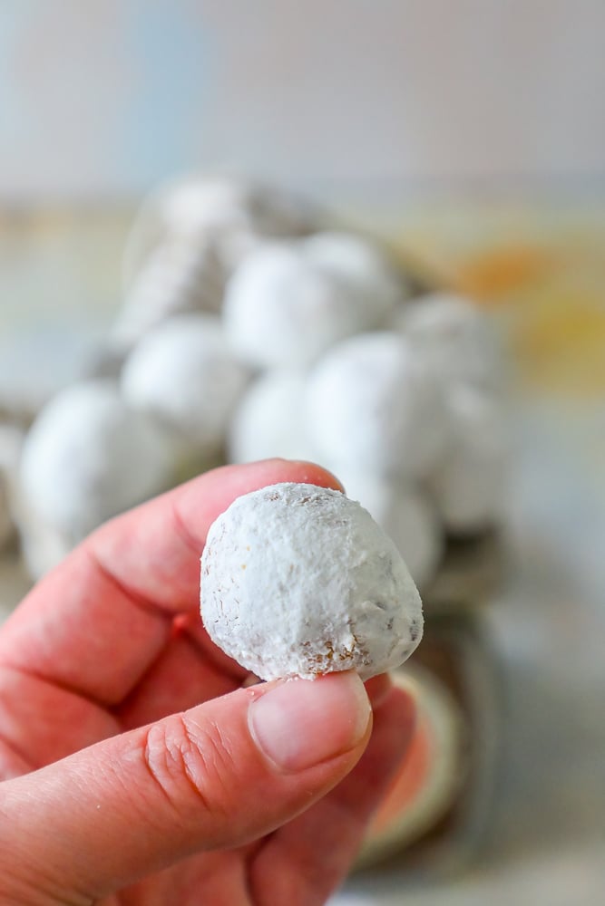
| the round white pastry near 307,586 z-depth | 17.8cm |
| the spot at pixel 60,695 depth value | 22.6cm |
| the spot at pixel 18,640 z-depth | 22.6cm |
